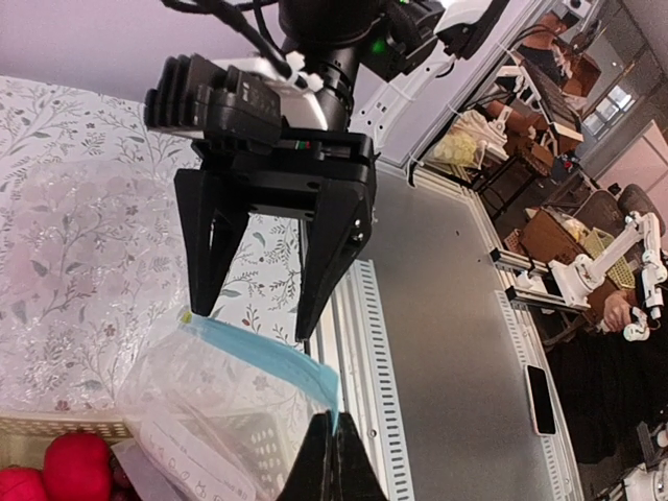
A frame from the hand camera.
[INFO] camera range to the point at (247, 318) (inches): 17.1
[INFO] distance to the point at (124, 24) minus distance to the point at (89, 338) (inches): 6.9
[INFO] the point at (319, 437) depth (inches): 3.0
[INFO] camera depth of the point at (421, 76) (inches): 17.2
[INFO] depth gap the point at (573, 216) vs the point at (145, 55) (inches): 35.4
[INFO] the point at (247, 318) to the point at (124, 24) straight line (inches): 22.8
